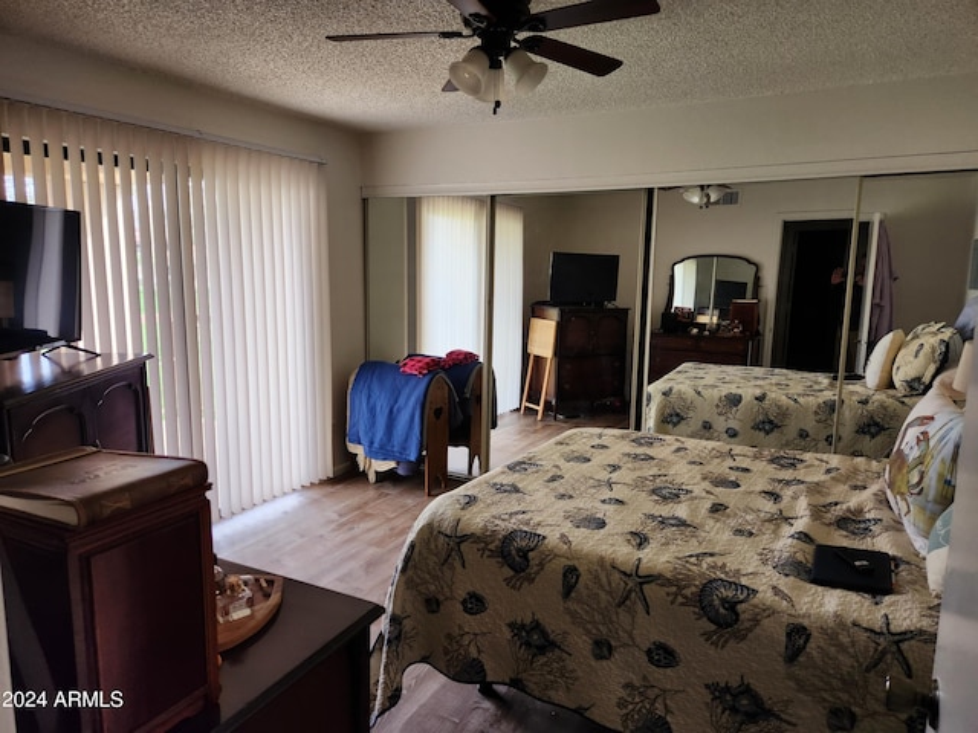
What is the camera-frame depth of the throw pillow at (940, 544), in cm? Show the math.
Edges: (952, 505), (936, 596)
Actual size across the line of sight ~ 22.7 cm
Size in the image = sqrt((952 - 936)**2 + (596 - 505)**2) = 92 px
Focal length ~ 630 px
Depth = focal length * actual size / size in the image = 630 * 22.7 / 92 = 155.4 cm
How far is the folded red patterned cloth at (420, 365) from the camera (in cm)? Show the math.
Edges: (399, 362), (440, 366)
Actual size across the line of sight ~ 26.9 cm
Size in the image = sqrt((440 - 399)**2 + (366 - 362)**2) = 41 px
Depth = focal length * actual size / size in the image = 630 * 26.9 / 41 = 413.3 cm
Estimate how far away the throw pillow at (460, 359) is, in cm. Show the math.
Edges: (441, 362), (478, 355)
Actual size across the line of sight ~ 25.1 cm
Size in the image = sqrt((478 - 441)**2 + (362 - 355)**2) = 38 px
Depth = focal length * actual size / size in the image = 630 * 25.1 / 38 = 416.1 cm
